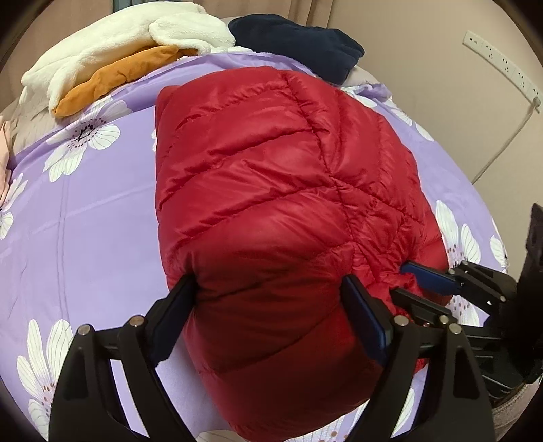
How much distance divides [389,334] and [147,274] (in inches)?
7.94

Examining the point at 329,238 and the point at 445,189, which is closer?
the point at 329,238

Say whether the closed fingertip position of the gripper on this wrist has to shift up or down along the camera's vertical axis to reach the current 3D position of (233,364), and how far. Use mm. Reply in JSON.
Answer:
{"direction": "down", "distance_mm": 42}

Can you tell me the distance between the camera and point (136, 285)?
16.5cm

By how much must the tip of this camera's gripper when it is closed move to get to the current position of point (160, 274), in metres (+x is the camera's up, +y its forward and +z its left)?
(-0.016, 0.045, 0.108)

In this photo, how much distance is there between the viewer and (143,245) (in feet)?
0.615

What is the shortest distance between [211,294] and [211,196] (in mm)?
47

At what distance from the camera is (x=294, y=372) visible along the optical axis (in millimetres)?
85

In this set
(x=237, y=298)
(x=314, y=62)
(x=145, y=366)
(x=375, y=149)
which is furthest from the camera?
(x=314, y=62)

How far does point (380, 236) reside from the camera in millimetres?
112

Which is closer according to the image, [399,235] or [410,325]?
[410,325]

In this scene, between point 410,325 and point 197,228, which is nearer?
point 410,325

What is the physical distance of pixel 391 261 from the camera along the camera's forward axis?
0.122 meters

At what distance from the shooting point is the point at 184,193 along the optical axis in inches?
3.88

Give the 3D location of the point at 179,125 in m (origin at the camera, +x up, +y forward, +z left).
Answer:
(0.058, 0.107, 0.056)

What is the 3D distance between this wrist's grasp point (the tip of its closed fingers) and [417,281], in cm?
12.1

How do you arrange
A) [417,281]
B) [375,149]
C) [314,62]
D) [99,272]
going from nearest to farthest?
[375,149] < [417,281] < [99,272] < [314,62]

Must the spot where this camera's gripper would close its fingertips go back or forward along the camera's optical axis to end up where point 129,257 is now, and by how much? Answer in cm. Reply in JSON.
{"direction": "forward", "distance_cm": 4.7}

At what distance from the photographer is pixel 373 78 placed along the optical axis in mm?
488

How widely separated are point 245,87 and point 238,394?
180 mm

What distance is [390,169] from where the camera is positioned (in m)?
0.115

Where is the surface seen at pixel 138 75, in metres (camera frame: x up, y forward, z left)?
(0.294, 0.273, 0.267)

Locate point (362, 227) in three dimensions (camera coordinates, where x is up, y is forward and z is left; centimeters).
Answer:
(-0.3, 10.7, -5.0)

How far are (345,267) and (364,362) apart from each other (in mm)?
54

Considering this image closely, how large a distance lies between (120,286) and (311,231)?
0.194 metres

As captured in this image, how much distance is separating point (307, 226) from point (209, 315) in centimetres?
6.6

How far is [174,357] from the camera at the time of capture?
5.45 inches
